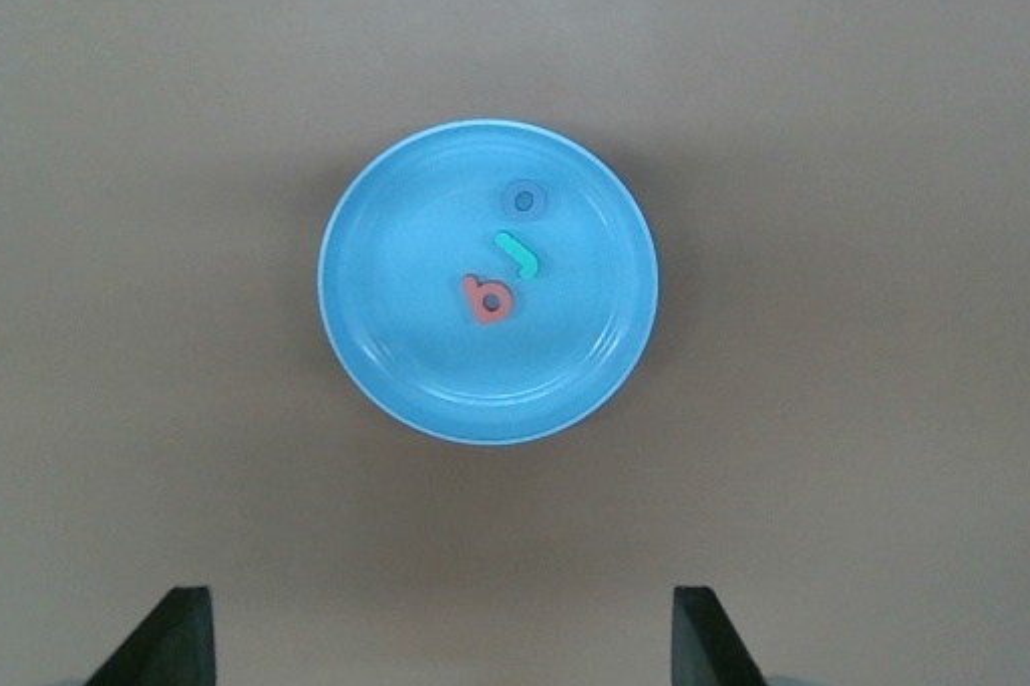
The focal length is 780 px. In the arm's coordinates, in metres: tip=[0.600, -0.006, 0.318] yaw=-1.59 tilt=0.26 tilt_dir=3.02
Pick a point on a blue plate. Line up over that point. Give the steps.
Blue plate: at (491, 268)
Going straight down, the gripper lands at: (491, 231)
Error right in the image: about 0.000 m
Error up in the image: about -0.022 m
Image right, in the arm's axes = (cos(yaw), sin(yaw)) = (cos(-1.59), sin(-1.59)) = (-0.019, -1.000)
Image up, in the arm's axes = (-sin(yaw), cos(yaw)) = (1.000, -0.019)
Move = error right * image right + error up * image up = 0.000 * (-0.019, -1.000) + (-0.022) * (1.000, -0.019) = (-0.022, 0.000) m
Target = tip + move = (0.600, -0.006) + (-0.022, 0.000) = (0.578, -0.006) m
Distance to move = sqrt((-0.022)^2 + 0.000^2) = 0.022 m
Lined up before the move (within 0.02 m)? 0.022 >= 0.02, so no
